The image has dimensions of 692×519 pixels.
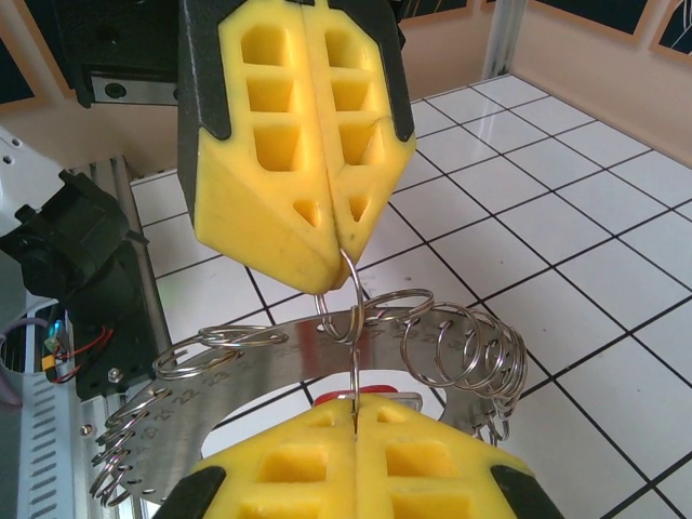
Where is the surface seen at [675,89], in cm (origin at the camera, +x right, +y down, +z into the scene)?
(47.2, -25.0, 60.6)

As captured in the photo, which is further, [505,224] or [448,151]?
[448,151]

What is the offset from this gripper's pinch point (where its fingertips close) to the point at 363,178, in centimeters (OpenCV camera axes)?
(0.2, -5.4, 0.4)

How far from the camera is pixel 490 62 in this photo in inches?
33.60

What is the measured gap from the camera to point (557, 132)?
26.09 inches

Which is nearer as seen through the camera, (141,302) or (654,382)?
(654,382)

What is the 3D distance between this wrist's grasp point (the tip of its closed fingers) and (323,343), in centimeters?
3.4

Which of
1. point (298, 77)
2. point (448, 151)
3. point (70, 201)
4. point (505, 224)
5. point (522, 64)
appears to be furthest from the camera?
point (522, 64)

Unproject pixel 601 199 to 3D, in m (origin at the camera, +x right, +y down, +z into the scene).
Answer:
(0.331, -0.084, 0.549)

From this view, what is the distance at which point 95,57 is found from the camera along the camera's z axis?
0.379 ft

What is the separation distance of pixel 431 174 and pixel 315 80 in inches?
20.64

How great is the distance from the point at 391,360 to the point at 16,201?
32.9 cm

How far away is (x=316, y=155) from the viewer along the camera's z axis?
0.093 meters

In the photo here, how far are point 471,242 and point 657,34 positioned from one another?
433 millimetres

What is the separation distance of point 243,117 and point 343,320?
5.8 centimetres

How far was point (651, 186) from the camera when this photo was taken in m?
0.562

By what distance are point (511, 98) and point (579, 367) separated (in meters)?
0.528

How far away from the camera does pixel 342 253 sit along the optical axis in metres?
0.092

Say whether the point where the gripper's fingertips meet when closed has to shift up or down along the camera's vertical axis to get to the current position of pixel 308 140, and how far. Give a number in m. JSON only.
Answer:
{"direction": "up", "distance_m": 0.061}

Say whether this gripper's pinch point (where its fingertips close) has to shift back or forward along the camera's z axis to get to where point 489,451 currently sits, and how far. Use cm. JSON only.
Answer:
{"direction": "back", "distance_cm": 2.6}

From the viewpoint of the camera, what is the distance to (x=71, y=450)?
13.86 inches

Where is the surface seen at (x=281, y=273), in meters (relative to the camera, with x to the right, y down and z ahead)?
(-0.015, 0.002, 0.100)

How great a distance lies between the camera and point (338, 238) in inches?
3.67

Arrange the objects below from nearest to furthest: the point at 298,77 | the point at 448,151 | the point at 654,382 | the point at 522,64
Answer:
the point at 298,77, the point at 654,382, the point at 448,151, the point at 522,64

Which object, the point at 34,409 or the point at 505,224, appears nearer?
the point at 34,409

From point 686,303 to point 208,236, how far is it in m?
0.506

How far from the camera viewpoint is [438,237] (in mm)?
511
